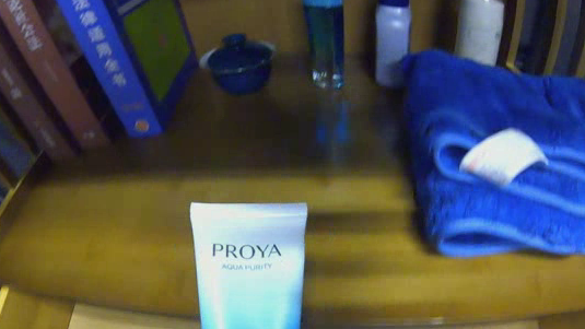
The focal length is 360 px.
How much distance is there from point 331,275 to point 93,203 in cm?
22.6

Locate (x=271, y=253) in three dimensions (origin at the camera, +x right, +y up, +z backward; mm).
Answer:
(-6, -30, -105)

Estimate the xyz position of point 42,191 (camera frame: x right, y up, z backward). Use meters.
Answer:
(-0.262, -0.020, -0.311)

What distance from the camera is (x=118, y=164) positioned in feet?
1.08

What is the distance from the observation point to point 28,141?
1.070 ft

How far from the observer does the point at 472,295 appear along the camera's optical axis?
188 millimetres

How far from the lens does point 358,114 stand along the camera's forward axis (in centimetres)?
34.3

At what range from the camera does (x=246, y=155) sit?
0.31 metres

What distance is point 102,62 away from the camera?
0.978ft

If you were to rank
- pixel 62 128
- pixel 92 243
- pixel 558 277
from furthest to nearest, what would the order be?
pixel 62 128 → pixel 92 243 → pixel 558 277

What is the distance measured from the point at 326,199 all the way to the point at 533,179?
0.15 meters

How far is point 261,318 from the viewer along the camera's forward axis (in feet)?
0.33

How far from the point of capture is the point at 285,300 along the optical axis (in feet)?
0.34

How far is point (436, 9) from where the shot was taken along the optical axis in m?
0.39

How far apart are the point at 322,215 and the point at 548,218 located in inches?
6.22

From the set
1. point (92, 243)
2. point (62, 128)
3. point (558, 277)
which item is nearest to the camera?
point (558, 277)

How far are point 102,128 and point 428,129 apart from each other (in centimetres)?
31.6

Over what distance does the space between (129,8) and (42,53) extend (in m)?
0.10

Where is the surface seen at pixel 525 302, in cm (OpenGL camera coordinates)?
(15.3, -8.9, -17.7)

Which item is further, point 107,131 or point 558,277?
point 107,131

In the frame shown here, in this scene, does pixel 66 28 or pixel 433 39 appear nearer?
pixel 66 28

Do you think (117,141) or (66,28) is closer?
(66,28)

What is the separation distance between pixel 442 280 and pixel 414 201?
7.2 cm
